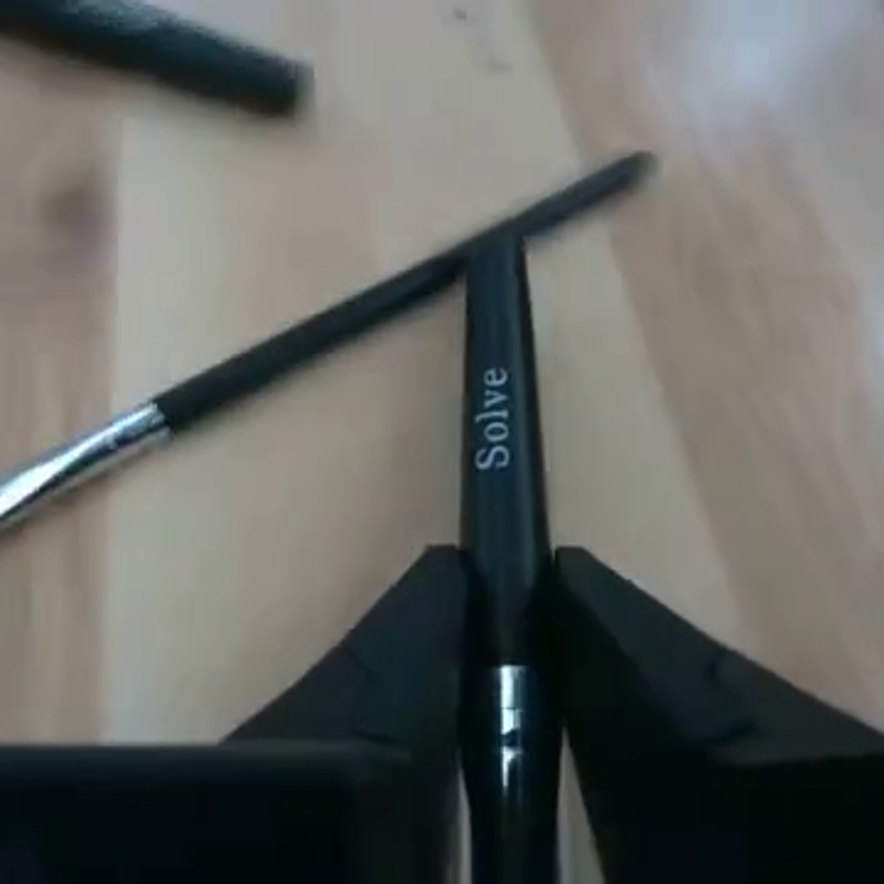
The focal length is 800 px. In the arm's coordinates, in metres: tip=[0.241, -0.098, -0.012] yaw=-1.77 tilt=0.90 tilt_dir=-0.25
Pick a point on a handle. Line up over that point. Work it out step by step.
Handle: at (494, 455)
Going straight down, the gripper lands at: (510, 588)
Gap right in the image ≈ -0.003 m
Gap up in the image ≈ 0.014 m
Image right, in the arm's axes = (cos(yaw), sin(yaw)) = (cos(-1.77), sin(-1.77)) = (-0.198, -0.980)
Image up, in the arm's axes = (-sin(yaw), cos(yaw)) = (0.980, -0.198)
Move = gap right * image right + gap up * image up = -0.003 * (-0.198, -0.980) + 0.014 * (0.980, -0.198) = (0.014, 0.000) m
Goal = tip + move = (0.241, -0.098) + (0.014, 0.000) = (0.255, -0.098) m
Length of the move = sqrt(0.014^2 + 0.000^2) = 0.014 m
Lined up already (within 0.02 m)? 0.014 < 0.02, so yes
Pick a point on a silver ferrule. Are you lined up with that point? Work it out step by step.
Silver ferrule: at (84, 460)
Going straight down, the gripper lands at: (510, 588)
Gap right in the image ≈ -0.061 m
Gap up in the image ≈ 0.018 m
Image right, in the arm's axes = (cos(yaw), sin(yaw)) = (cos(-1.77), sin(-1.77)) = (-0.198, -0.980)
Image up, in the arm's axes = (-sin(yaw), cos(yaw)) = (0.980, -0.198)
Move = gap right * image right + gap up * image up = -0.061 * (-0.198, -0.980) + 0.018 * (0.980, -0.198) = (0.030, 0.056) m
Goal = tip + move = (0.241, -0.098) + (0.030, 0.056) = (0.271, -0.042) m
Length of the move = sqrt(0.030^2 + 0.056^2) = 0.064 m
Lined up (within 0.02 m)? 0.064 >= 0.02, so no
